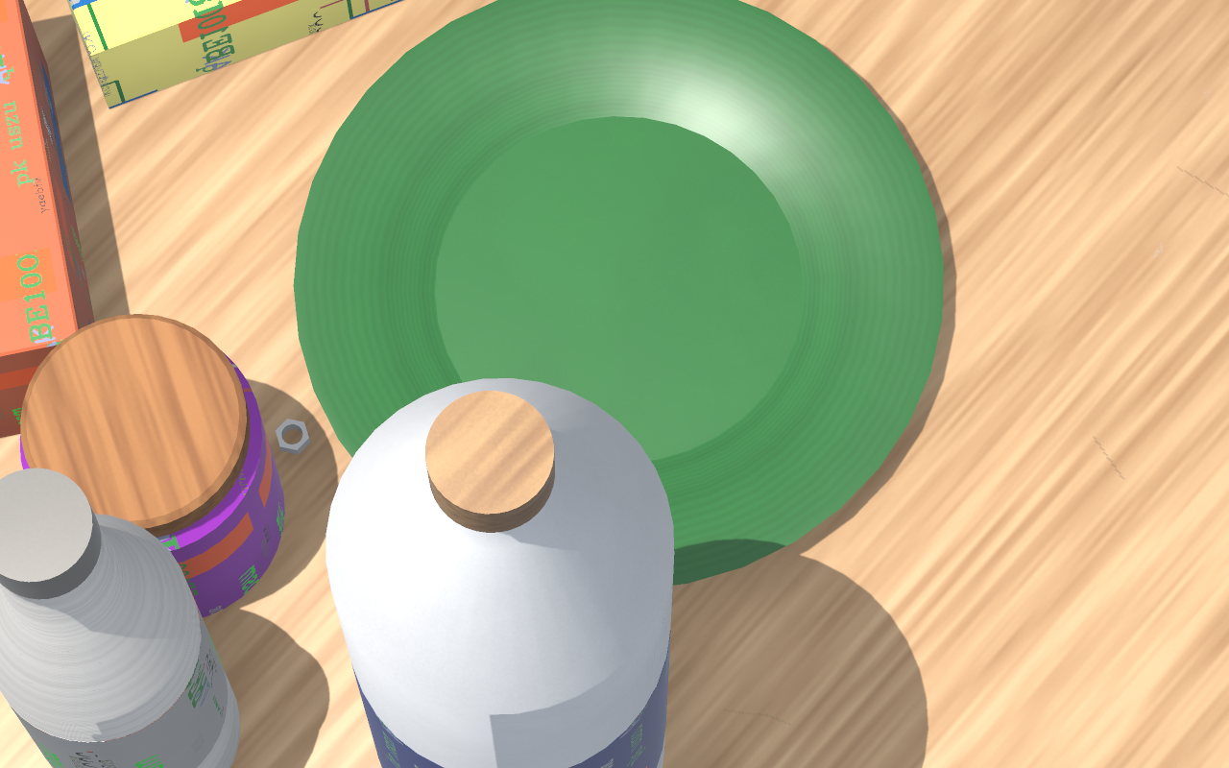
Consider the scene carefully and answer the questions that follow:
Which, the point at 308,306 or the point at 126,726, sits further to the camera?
the point at 308,306

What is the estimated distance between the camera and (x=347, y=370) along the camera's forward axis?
1.188m

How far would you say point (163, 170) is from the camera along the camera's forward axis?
4.013ft

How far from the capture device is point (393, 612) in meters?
0.917

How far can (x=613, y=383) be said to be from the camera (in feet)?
3.923

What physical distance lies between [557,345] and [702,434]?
0.055 meters

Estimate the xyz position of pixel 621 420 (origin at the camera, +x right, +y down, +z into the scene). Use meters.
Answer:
(0.002, 0.011, 1.192)

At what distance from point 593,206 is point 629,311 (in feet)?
0.124

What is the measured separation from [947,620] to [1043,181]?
0.152 m

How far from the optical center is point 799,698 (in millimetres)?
1168

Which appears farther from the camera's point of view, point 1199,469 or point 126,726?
point 1199,469

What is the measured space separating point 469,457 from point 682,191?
36.2cm

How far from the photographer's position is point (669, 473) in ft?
3.884

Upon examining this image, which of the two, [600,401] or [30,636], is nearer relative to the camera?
[30,636]

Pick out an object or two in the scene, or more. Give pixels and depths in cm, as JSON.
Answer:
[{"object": "jar", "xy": [162, 445], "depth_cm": 108.4}, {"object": "nut", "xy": [289, 426], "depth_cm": 119.2}]

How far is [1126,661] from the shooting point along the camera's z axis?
46.10 inches

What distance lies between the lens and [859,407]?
3.885 ft

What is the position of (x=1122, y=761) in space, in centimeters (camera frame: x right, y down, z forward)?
(15.8, 11.7, 116.1)
